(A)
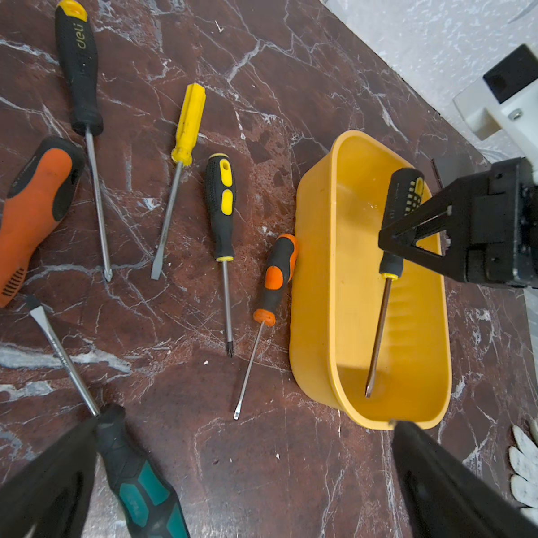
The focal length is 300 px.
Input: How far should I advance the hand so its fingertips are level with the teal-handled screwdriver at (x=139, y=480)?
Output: 41 millimeters
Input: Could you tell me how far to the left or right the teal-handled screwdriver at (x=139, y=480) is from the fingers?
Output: 59 millimeters to the left
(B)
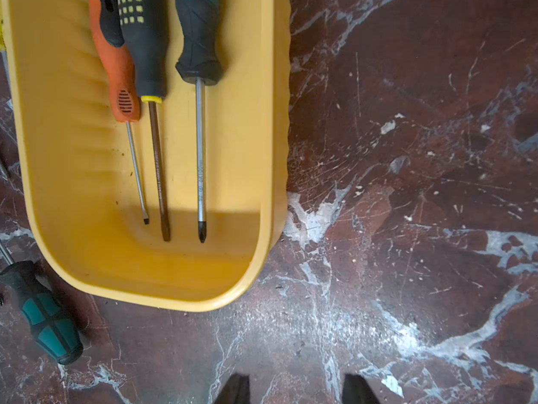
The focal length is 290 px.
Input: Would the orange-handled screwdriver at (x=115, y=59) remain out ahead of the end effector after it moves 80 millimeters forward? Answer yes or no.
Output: Yes
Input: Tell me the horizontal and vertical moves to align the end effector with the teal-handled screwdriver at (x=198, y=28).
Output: 59 millimeters to the left / 106 millimeters up
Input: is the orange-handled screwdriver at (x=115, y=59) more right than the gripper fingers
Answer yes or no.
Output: No
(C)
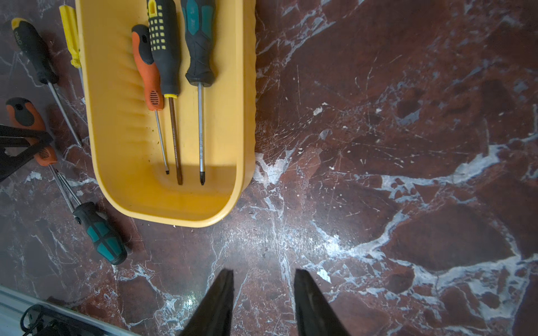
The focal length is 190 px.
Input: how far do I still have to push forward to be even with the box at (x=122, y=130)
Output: 141 millimeters
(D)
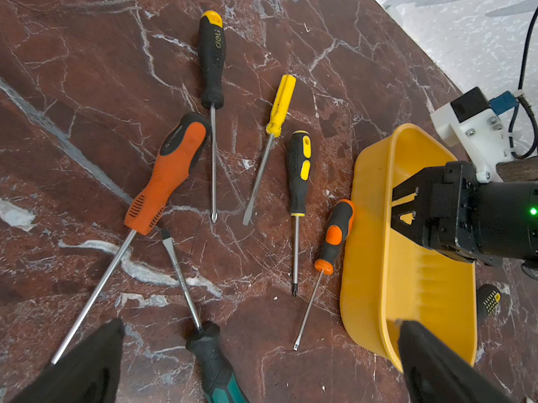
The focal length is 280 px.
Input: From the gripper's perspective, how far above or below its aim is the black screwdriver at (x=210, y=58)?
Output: 62 millimeters up
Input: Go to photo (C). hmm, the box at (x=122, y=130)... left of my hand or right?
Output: Left
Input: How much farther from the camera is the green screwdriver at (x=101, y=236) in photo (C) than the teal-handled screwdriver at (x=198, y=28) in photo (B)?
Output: 91 millimeters
